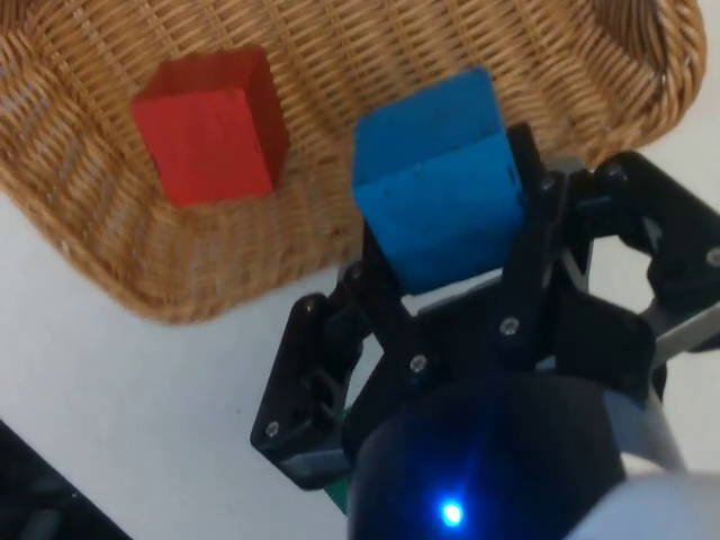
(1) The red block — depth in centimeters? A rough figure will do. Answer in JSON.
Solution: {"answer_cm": 28}
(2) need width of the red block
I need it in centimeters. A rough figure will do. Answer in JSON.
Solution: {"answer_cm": 7}
